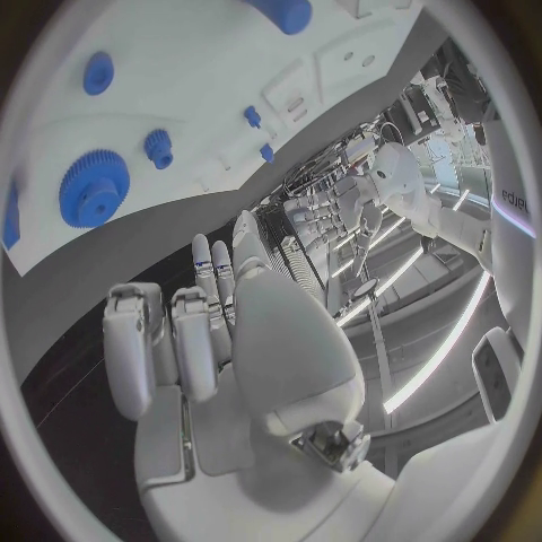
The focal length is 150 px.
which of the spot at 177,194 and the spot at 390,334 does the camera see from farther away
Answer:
The spot at 390,334.
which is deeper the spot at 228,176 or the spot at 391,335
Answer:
The spot at 391,335.
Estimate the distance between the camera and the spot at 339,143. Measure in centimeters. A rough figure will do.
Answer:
51 centimetres.
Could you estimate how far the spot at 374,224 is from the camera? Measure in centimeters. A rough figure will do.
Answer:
25 centimetres.
